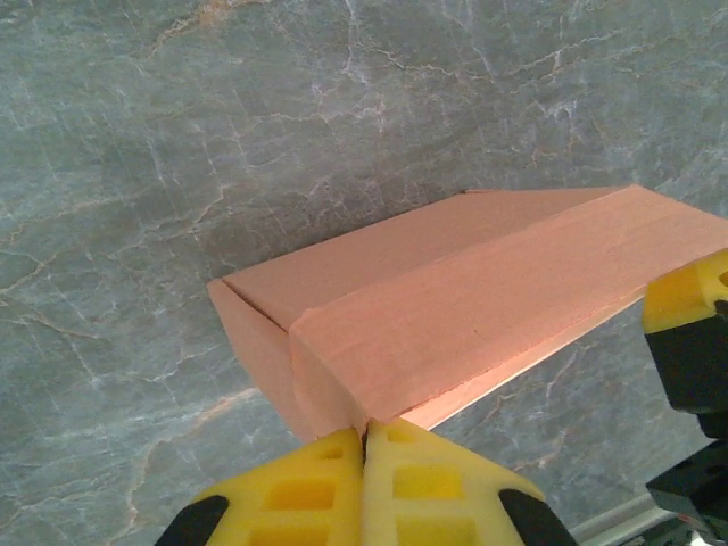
In this image, the depth of the spot at pixel (69, 391) is roughly 0.190m.
The distance between the lens and the spot at pixel (321, 16) is 0.202m.
In this image, the spot at pixel (165, 295) is behind the spot at pixel (693, 298) by roughly 0.055m.
The spot at pixel (327, 112) appears at a camera distance of 0.212m.
